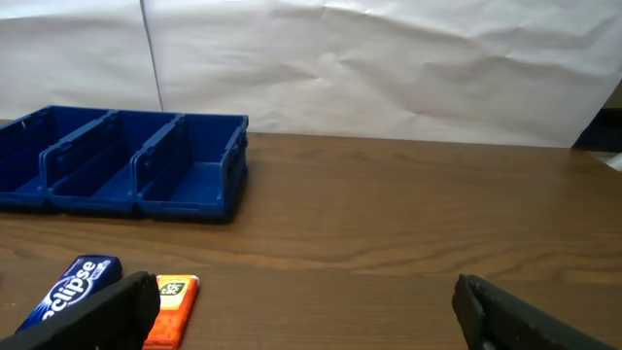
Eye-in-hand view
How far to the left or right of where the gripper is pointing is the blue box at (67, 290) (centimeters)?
Best guess: 20.3 centimeters left.
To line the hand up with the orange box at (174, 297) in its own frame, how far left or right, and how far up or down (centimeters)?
Go 11.7 centimeters left and 14.4 centimeters down.
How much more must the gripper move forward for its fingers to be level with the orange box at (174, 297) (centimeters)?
11.4 centimeters or so.
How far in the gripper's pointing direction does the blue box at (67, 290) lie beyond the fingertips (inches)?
Around 4.3 inches to go.
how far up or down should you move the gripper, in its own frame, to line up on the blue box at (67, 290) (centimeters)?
It's 13.2 centimeters down in the gripper's frame.
